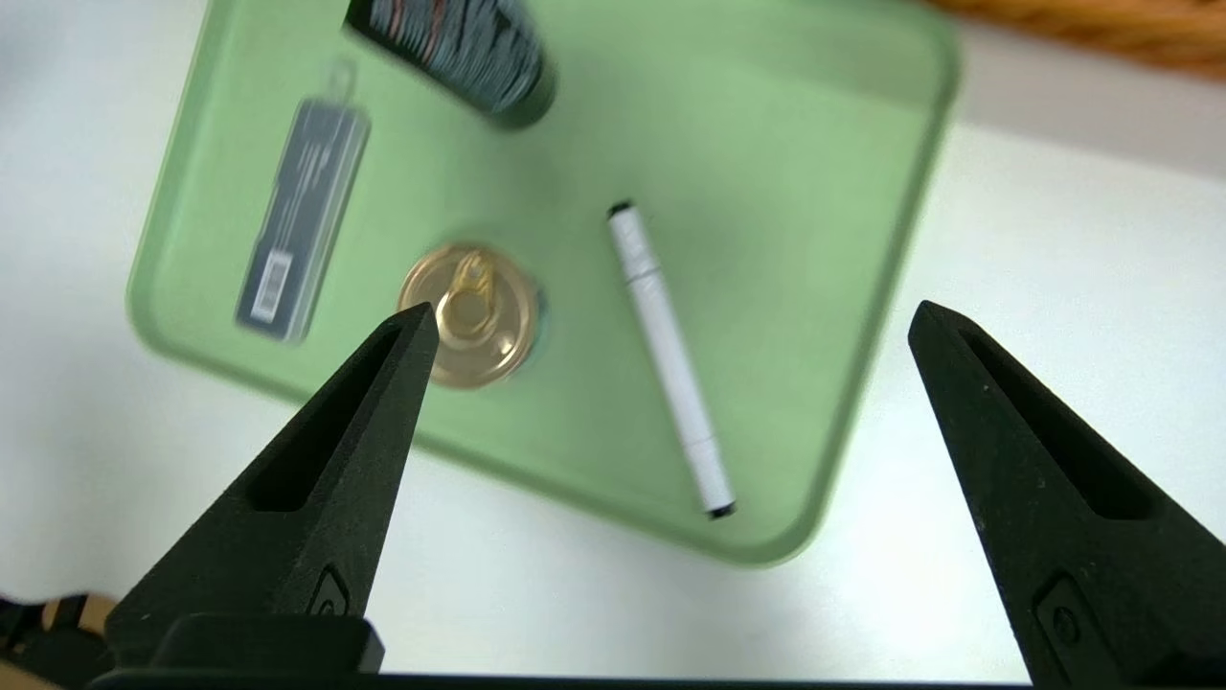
Prompt: How much distance separates the camera from the gold pull-tab seen at (465, 312)? Report lengths in mm. Tell me briefly.
Response: 280 mm or so.

Prompt: How much distance separates the camera from the white stick seen at (645, 279)? Report lengths in mm. Tell me briefly.
Response: 288 mm or so.

Prompt: The gold pull-tab seen at (465, 312) — how wide is it in reality? Report lengths in mm. Tell me briefly.
Response: Probably around 22 mm.

Prompt: How long does the gold pull-tab seen at (465, 312) measure from end to end? Report lengths in mm. Tell me briefly.
Response: Somewhere around 39 mm.

